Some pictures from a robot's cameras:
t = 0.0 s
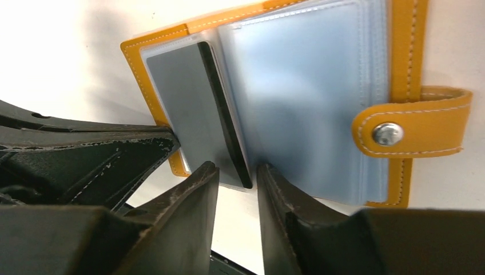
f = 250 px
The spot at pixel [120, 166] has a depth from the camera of 15.2 cm.
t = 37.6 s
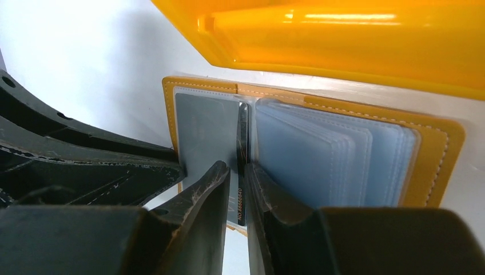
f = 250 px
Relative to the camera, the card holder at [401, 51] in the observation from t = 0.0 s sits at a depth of 9.1 cm.
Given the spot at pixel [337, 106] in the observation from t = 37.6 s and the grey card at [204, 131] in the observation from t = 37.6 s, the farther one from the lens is the grey card at [204, 131] in the observation from t = 37.6 s.
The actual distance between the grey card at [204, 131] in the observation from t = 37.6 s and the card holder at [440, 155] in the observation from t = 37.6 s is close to 12.0 cm.
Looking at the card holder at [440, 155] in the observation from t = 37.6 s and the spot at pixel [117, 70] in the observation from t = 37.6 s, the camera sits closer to the card holder at [440, 155] in the observation from t = 37.6 s.
